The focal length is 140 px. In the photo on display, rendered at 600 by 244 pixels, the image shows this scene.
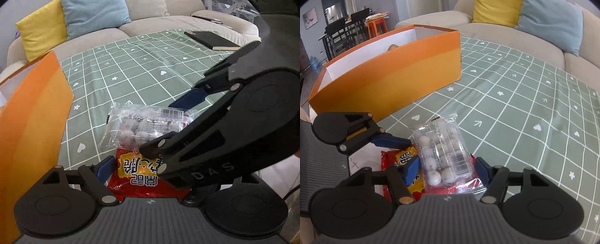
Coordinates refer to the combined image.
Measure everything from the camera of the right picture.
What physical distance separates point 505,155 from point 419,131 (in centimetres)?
12.4

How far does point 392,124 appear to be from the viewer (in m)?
0.238

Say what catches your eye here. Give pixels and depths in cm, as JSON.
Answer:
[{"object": "orange box", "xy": [390, 69], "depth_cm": 19.8}]

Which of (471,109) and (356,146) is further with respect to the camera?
(471,109)

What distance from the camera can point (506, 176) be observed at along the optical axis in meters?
0.079

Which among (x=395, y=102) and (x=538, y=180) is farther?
(x=395, y=102)

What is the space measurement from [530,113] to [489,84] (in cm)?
11.2

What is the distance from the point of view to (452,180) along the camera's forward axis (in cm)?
12.4

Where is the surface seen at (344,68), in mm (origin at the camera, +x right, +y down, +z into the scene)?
(-291, -162, 286)

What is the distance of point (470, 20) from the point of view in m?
0.887

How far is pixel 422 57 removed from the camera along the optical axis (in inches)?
8.62

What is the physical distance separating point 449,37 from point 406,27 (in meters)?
0.209

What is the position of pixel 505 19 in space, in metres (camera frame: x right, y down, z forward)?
(0.391, -0.730, 0.692)

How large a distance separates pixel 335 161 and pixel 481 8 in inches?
45.60

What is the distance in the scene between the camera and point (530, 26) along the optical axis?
57.3 cm

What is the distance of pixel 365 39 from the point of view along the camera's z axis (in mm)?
2256

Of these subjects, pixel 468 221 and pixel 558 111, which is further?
pixel 558 111

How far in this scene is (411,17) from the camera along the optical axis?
1809 millimetres
